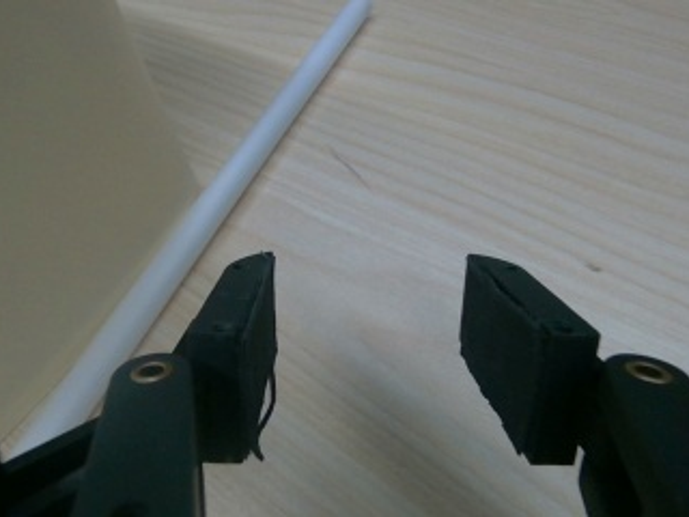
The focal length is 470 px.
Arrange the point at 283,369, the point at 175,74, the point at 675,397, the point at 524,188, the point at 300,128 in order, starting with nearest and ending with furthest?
the point at 675,397
the point at 283,369
the point at 524,188
the point at 300,128
the point at 175,74

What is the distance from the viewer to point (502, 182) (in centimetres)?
17.2

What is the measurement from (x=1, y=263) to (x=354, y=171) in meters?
0.118

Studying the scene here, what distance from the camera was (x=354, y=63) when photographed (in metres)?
0.212

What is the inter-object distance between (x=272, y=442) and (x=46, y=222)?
9.2cm

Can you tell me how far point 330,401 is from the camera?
0.448 ft

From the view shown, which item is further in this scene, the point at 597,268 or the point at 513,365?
the point at 597,268

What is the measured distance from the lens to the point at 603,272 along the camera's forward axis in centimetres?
15.1

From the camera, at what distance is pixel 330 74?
210mm

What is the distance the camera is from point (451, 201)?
0.169 meters

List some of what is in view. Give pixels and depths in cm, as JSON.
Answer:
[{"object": "white stick", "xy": [229, 184], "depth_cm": 17.8}]

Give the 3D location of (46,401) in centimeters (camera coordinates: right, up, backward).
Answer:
(-9.1, -4.4, -13.9)

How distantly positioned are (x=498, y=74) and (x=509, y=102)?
1.7 cm

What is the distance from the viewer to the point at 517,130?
0.184 metres

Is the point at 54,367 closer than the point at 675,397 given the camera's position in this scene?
No

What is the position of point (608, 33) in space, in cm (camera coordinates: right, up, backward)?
(11.6, 9.9, -20.9)

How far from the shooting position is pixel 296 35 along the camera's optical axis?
8.94 inches

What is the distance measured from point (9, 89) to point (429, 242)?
0.421ft
